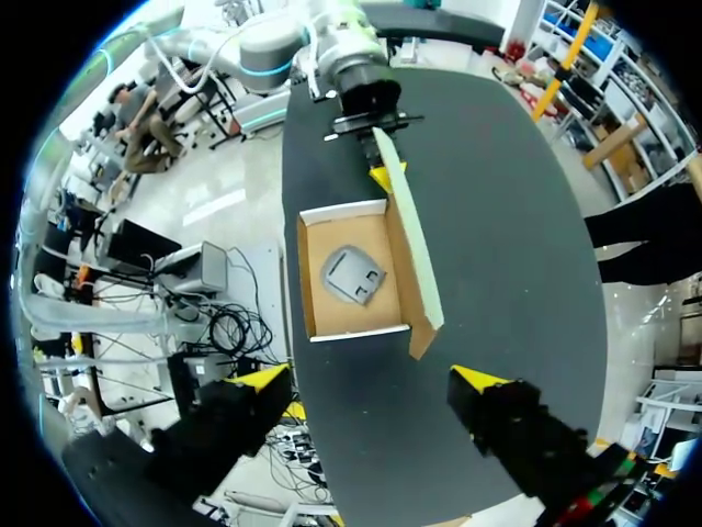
**Looking at this photo, what's the depth of the point at (466, 336) in centimetres?**
The camera sees the point at (466, 336) at a depth of 34.3 cm.

**what is distance of the point at (204, 199) to the camera
(in centimetres)**
The distance from the camera to the point at (204, 199) is 132.6 cm.

**How far into the scene is the point at (528, 137), counting from the camera in centimetres?**
The camera is separated from the point at (528, 137) by 41.5 cm.

